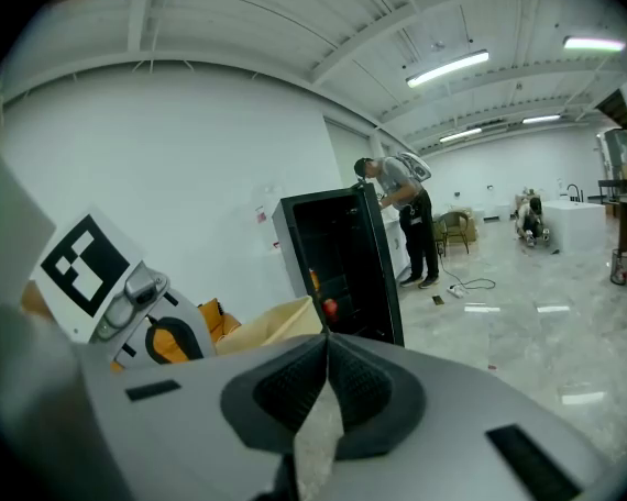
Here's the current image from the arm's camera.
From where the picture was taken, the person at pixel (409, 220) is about 1581 millimeters away.
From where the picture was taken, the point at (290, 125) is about 1596 millimeters away.
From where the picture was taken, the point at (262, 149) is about 1351 millimeters away.
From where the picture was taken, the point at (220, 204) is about 1107 millimeters away.
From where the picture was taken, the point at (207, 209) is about 1049 millimeters away.
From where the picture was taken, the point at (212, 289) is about 1037 millimeters away.
